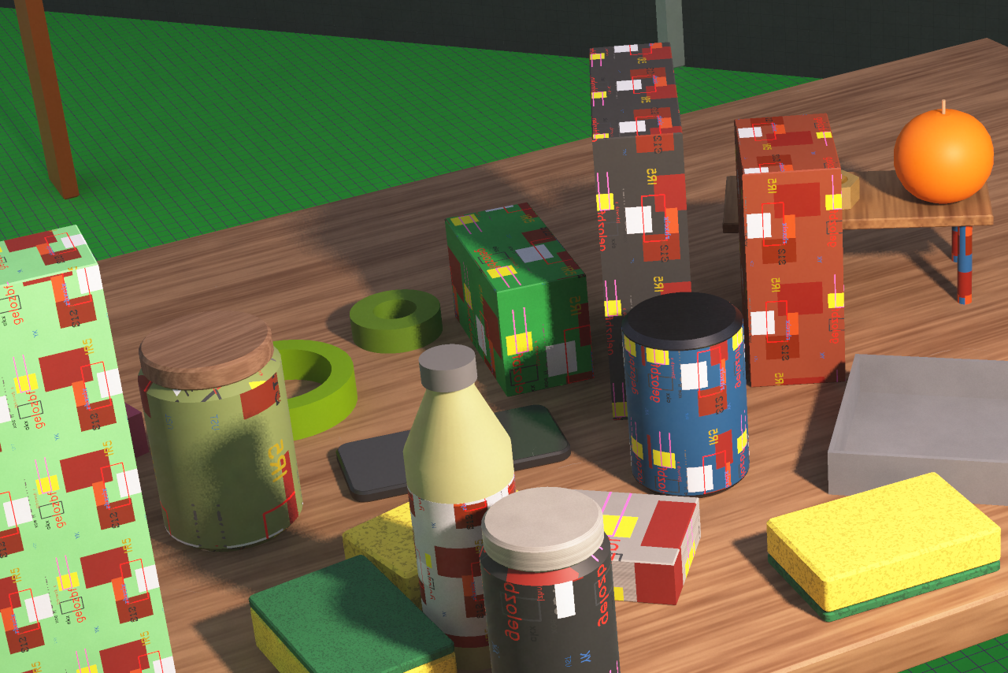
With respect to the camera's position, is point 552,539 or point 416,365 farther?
point 416,365

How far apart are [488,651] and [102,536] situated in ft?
0.778

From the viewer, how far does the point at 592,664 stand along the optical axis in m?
1.128

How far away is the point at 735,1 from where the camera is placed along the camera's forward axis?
170.46 inches

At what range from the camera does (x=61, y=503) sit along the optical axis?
1.065 meters

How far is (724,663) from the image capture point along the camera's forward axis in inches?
46.90

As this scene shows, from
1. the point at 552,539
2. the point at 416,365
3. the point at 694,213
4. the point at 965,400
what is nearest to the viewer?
the point at 552,539

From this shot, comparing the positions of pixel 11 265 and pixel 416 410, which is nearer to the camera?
pixel 11 265

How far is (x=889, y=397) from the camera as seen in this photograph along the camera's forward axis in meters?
1.433

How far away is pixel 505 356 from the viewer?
1.472 meters

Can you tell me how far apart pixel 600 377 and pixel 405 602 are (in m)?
0.336

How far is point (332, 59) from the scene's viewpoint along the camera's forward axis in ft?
15.356

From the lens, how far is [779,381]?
146.5 cm

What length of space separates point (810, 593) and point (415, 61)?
349.4 centimetres

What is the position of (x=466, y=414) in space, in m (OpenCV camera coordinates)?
(-0.020, 0.041, 1.150)

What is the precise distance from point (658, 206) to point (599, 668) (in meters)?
0.353

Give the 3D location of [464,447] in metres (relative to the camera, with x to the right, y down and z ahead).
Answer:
(-0.021, 0.058, 1.150)
